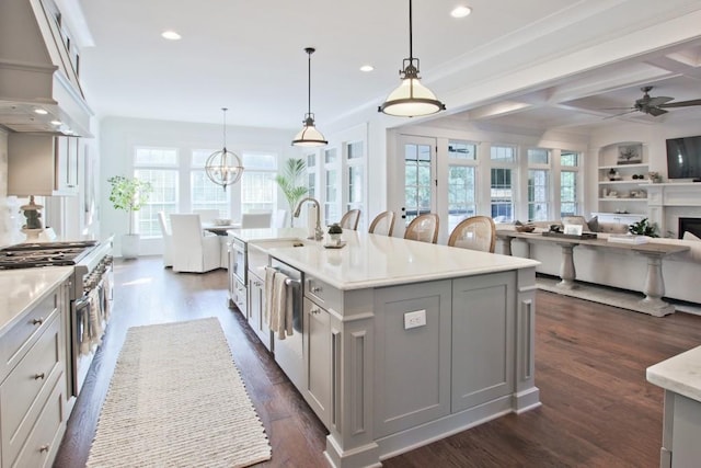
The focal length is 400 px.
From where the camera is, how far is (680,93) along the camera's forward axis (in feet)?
20.8

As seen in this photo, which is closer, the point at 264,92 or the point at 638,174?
the point at 264,92

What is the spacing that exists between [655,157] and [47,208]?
10.5 meters

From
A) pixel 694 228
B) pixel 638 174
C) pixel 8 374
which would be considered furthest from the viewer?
pixel 638 174

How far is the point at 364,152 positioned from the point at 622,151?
6.44m

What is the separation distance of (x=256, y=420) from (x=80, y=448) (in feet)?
2.92

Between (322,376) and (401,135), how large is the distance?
5348 millimetres

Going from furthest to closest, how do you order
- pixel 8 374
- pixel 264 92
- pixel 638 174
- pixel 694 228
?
1. pixel 638 174
2. pixel 694 228
3. pixel 264 92
4. pixel 8 374

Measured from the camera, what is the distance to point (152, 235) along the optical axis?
29.3ft

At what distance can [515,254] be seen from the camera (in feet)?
21.7

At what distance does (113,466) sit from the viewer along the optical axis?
6.27ft

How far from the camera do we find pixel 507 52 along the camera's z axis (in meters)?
4.32

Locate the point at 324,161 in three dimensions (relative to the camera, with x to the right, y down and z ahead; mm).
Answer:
(-583, -1636, 9070)

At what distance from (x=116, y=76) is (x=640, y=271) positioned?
725cm

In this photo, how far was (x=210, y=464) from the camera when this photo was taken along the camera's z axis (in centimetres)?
192

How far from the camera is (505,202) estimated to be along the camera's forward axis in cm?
838

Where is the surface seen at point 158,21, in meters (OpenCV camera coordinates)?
(-1.82, -2.02, 3.80)

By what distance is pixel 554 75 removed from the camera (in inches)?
152

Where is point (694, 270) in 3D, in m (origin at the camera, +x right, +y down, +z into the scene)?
(3.73, 0.39, 4.34)

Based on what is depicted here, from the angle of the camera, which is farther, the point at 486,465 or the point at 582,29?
the point at 582,29

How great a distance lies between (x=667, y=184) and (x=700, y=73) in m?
4.25

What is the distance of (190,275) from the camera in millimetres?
6680

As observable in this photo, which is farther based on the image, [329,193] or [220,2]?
[329,193]
